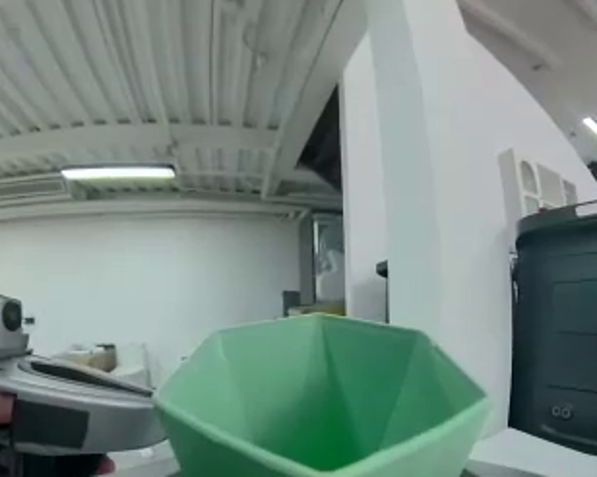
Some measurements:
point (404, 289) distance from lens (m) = 0.68
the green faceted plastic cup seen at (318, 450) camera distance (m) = 0.10
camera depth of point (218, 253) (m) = 4.00
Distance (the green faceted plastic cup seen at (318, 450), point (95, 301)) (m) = 4.41
